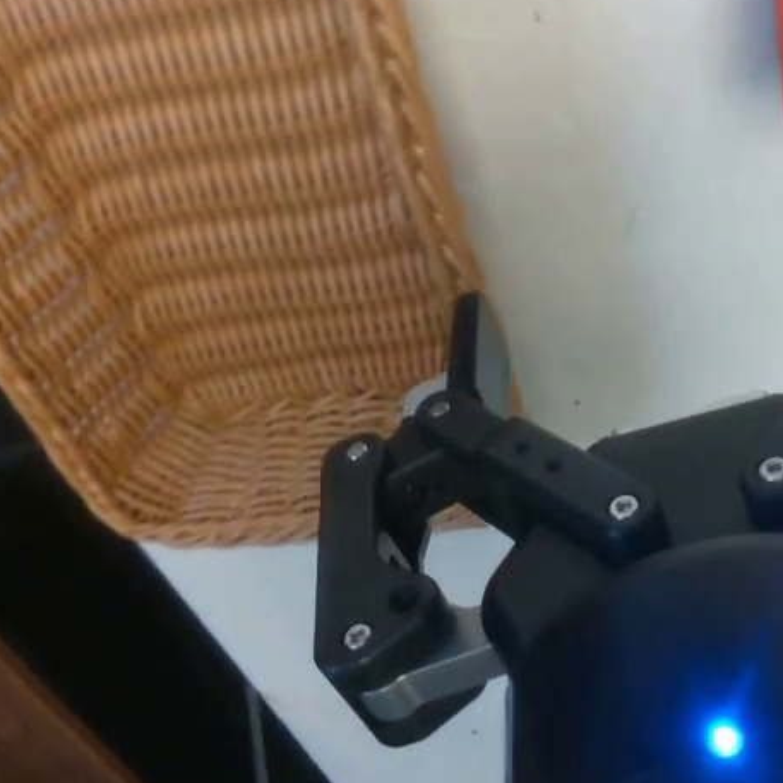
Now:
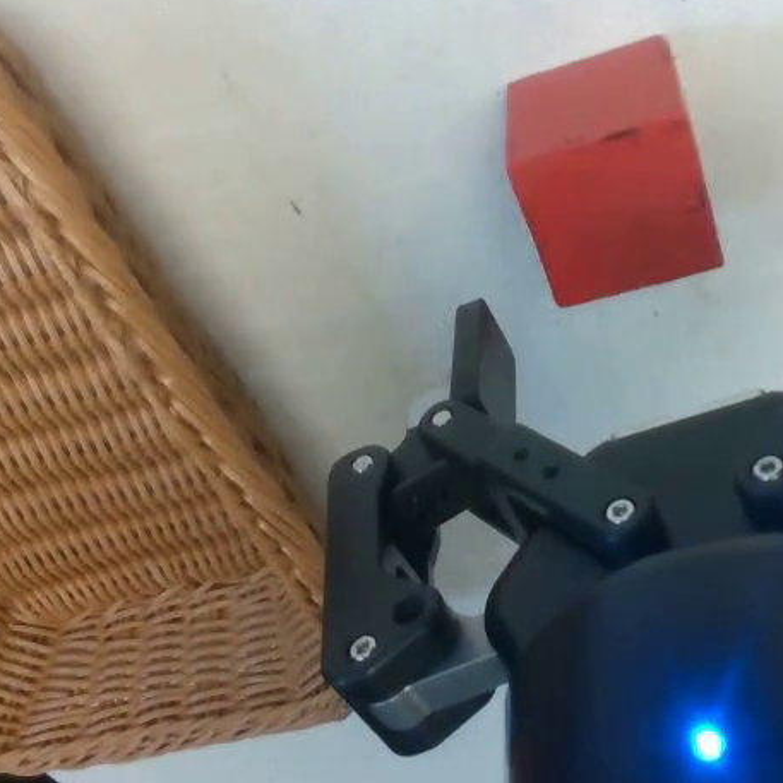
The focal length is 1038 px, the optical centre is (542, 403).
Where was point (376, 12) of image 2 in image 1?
out of view
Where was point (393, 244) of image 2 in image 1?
[618, 65]
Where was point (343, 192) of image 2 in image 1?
[584, 6]
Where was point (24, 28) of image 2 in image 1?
out of view
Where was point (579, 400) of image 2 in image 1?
[756, 250]
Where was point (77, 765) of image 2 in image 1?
[232, 542]
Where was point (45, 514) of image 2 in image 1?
[236, 302]
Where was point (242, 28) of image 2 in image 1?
out of view
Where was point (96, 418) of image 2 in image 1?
[307, 209]
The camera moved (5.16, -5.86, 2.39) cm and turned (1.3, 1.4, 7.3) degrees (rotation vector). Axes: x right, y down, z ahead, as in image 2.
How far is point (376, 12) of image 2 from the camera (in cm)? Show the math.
Match in image 1: out of view, so can't triangulate
Depth ≈ 29.2 cm
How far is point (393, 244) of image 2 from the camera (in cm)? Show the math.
Match in image 1: (618, 65)
Lens distortion: small
Without the rotation = (618, 65) rotated by (-1.3, -1.4, -7.3) degrees = (550, 86)
Disparity in y = 86 - 244 = -158 px
Pixels from centre = 86 - 403 = -317 px
Depth = (focal length * move down - pixels from centre * move ahead) / disparity = (1038 * (-5.86) - (-317) * 2.39) / (-158) = (-6082.68 - (-757.63)) / (-158) = -5325.05 / (-158) = 33.7 cm
